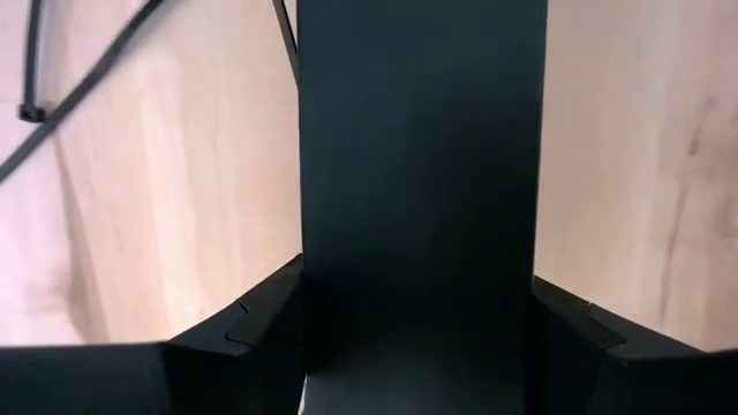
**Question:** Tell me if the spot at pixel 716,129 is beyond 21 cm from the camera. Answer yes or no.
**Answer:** No.

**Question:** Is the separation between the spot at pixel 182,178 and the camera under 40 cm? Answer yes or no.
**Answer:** Yes.

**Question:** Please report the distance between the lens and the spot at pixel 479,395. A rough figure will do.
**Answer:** 8 cm, roughly.

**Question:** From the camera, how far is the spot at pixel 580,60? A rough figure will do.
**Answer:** It's 15 cm away.

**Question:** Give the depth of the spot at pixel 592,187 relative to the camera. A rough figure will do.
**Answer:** The camera is 15 cm from the spot at pixel 592,187.

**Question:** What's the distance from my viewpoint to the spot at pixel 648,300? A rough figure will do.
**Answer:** Roughly 16 cm from the viewpoint.

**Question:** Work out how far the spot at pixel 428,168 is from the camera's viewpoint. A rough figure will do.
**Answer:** It's roughly 8 cm from the lens.

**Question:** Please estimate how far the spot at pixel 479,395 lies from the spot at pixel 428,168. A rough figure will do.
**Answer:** roughly 5 cm

